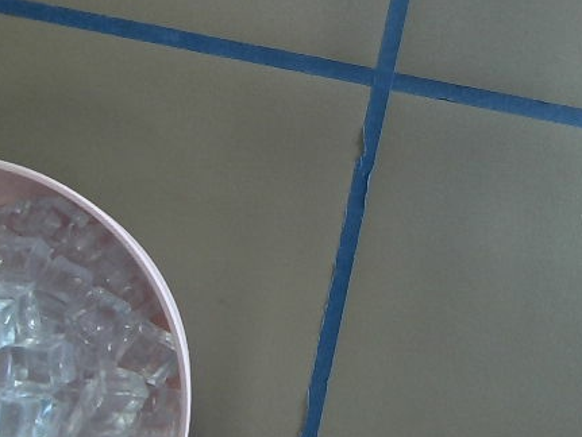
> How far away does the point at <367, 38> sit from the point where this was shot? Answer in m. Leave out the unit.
0.345
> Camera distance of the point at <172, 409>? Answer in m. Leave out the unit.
0.287
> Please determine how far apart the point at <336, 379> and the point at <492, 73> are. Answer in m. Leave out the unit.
0.190
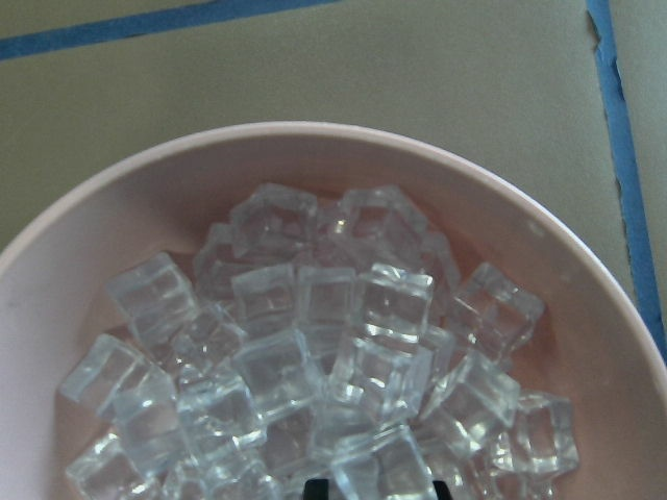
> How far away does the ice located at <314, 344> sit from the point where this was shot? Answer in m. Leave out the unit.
0.160
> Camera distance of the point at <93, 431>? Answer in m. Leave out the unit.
0.175
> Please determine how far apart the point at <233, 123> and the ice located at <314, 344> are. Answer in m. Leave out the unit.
0.116
